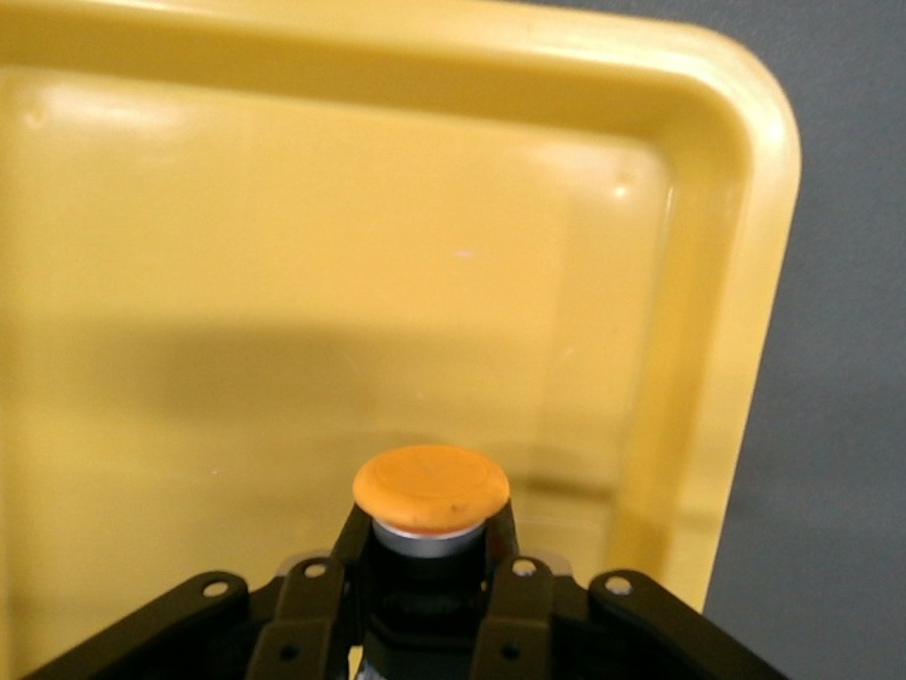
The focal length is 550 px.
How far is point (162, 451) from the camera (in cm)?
19.1
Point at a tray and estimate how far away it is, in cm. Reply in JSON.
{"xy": [313, 237], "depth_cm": 17.6}
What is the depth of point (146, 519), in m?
0.196
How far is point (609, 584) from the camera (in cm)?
10.9
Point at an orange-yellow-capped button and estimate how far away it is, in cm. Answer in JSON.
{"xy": [429, 489], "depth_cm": 13.6}
